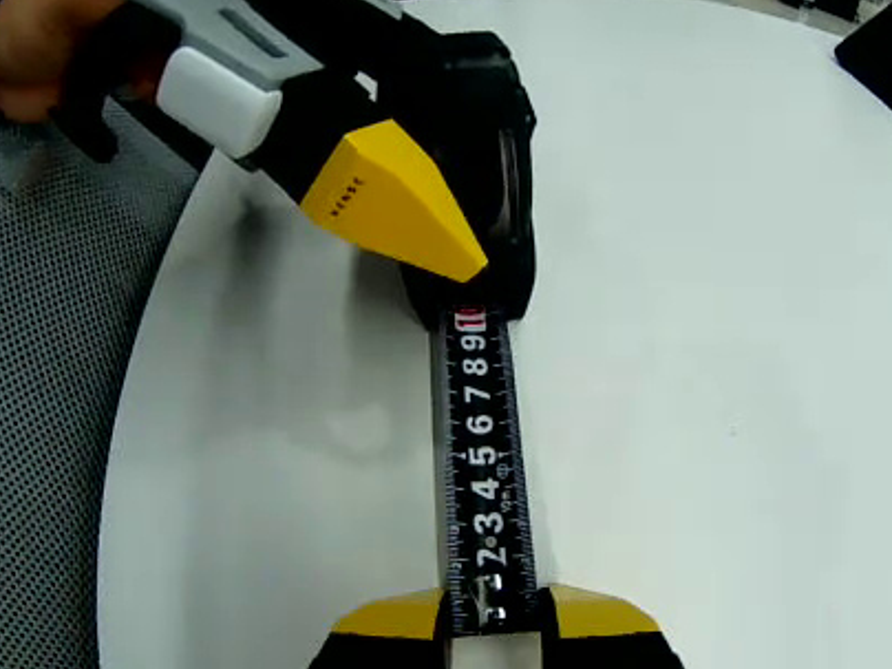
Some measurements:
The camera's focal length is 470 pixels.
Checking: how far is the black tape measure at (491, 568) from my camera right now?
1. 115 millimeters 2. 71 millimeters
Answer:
1. 115 millimeters
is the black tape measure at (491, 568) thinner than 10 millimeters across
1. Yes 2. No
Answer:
2. No
